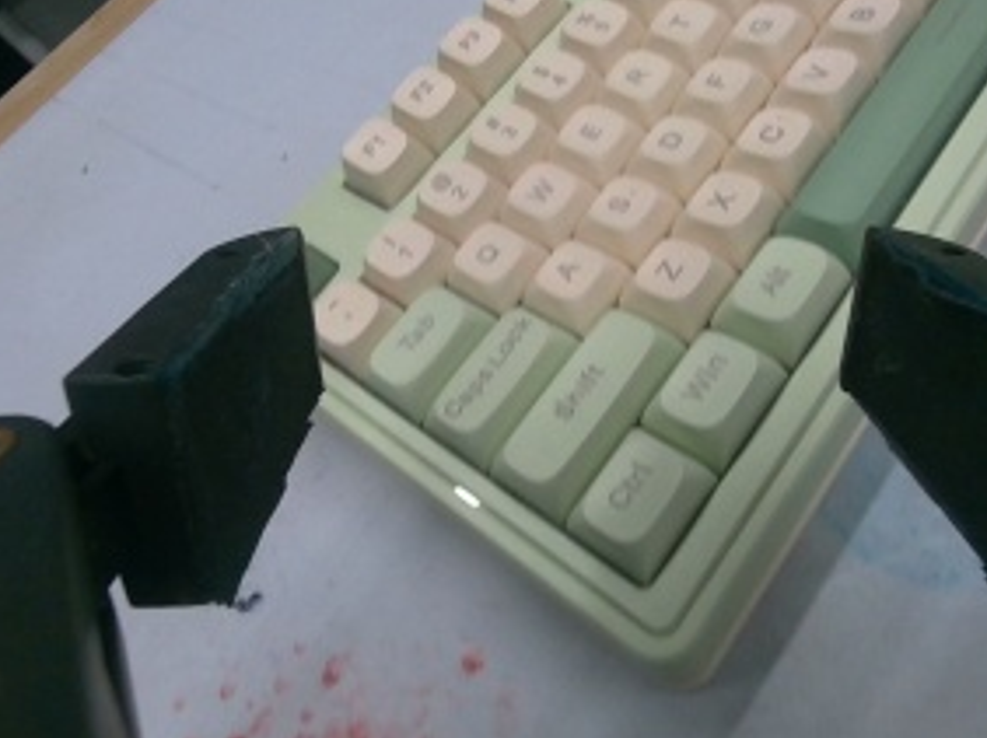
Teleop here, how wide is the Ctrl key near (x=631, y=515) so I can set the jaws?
1.7 cm

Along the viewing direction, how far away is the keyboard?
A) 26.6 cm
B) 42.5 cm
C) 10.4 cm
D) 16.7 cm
D

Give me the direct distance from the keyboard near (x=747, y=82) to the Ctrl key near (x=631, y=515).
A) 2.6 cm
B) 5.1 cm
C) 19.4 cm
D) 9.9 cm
D

